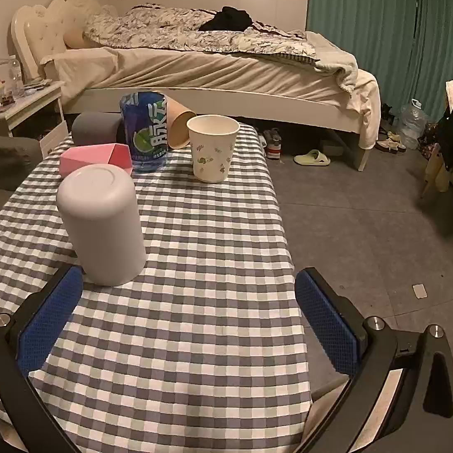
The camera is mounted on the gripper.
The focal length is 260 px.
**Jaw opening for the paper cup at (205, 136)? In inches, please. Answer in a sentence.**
The estimated width of the paper cup at (205, 136) is 2.2in.

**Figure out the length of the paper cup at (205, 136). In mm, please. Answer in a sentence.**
The estimate for the length of the paper cup at (205, 136) is 100mm.

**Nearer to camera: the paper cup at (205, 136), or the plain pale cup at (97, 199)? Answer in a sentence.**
In this photo, of the paper cup at (205, 136) and the plain pale cup at (97, 199), the one closer to the camera is the plain pale cup.

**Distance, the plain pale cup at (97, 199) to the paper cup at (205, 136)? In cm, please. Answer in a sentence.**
The straight-line distance between the plain pale cup at (97, 199) and the paper cup at (205, 136) is 17.6cm.

